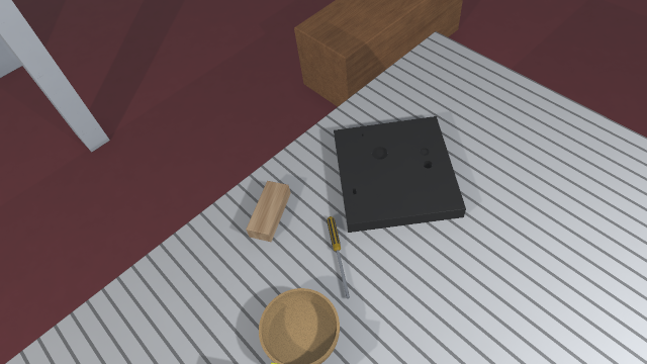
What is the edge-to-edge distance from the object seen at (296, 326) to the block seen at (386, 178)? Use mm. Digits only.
122
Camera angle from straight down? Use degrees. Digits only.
36
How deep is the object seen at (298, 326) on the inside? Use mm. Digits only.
26
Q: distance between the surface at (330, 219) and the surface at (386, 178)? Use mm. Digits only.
119
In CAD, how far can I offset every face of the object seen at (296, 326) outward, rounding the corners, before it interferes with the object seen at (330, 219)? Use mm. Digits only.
29
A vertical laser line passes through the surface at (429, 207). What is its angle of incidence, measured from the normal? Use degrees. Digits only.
1
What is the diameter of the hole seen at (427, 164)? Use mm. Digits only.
16
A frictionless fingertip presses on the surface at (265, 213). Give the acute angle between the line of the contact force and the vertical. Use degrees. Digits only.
0
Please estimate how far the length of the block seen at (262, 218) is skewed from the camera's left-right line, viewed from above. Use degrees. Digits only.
73
